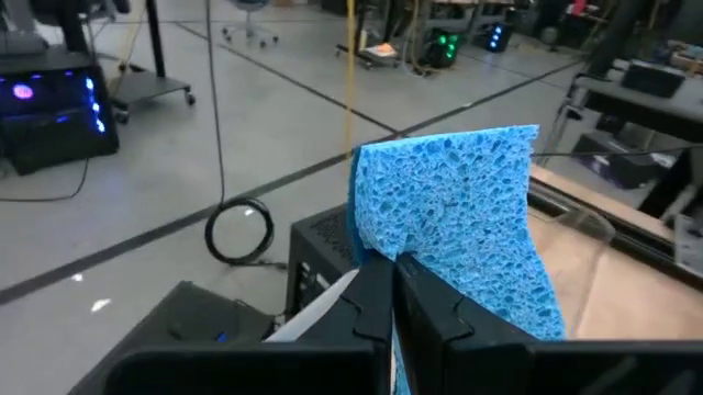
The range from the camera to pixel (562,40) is 5.249 meters.
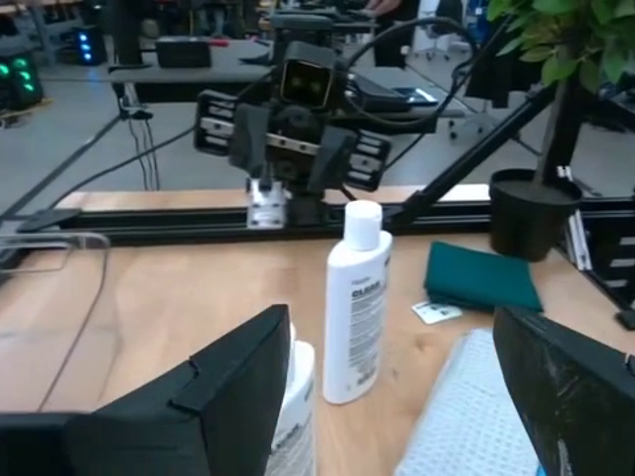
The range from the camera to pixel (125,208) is 0.677 meters.
